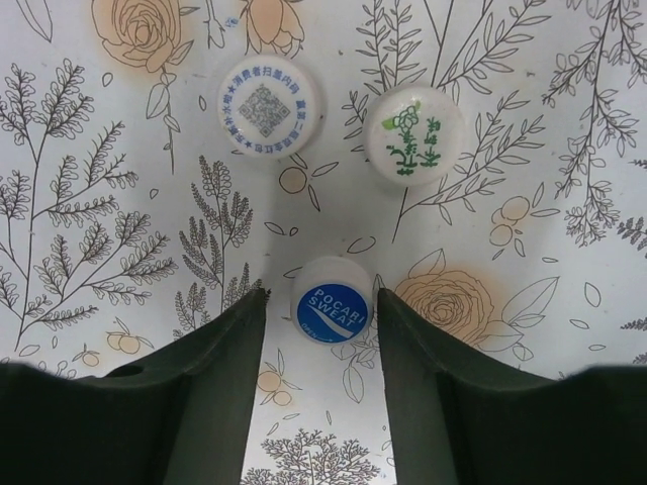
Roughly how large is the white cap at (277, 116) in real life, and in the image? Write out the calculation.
Real size: about 2.8 cm
Edge pixels: (231, 70), (305, 144)
Size in the image = sqrt((305 - 231)^2 + (144 - 70)^2) = 105 px
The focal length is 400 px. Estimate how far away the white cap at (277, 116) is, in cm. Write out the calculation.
Depth = focal length * real size / size in the image = 400 * 2.8 / 105 = 10.7 cm
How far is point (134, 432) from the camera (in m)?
0.053
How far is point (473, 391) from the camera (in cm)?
5.4
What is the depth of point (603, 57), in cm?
11.7
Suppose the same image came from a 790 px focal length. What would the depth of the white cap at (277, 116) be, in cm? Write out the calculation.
Depth = focal length * real size / size in the image = 790 * 2.8 / 105 = 21.1 cm
